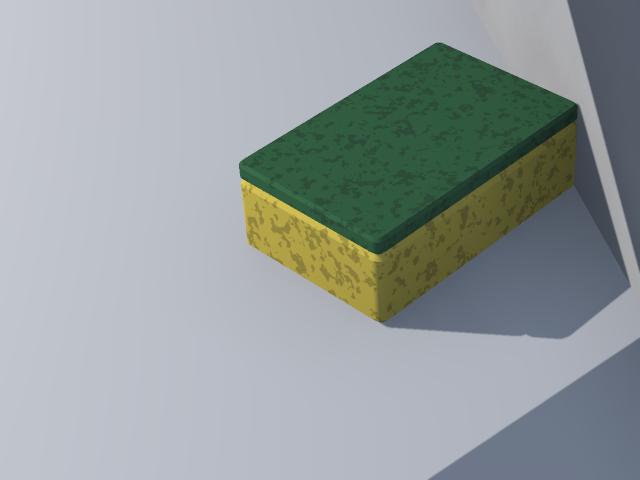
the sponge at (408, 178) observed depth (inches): 18
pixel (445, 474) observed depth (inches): 17
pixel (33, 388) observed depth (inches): 18
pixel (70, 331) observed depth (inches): 19
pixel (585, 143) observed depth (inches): 20
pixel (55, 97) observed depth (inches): 23
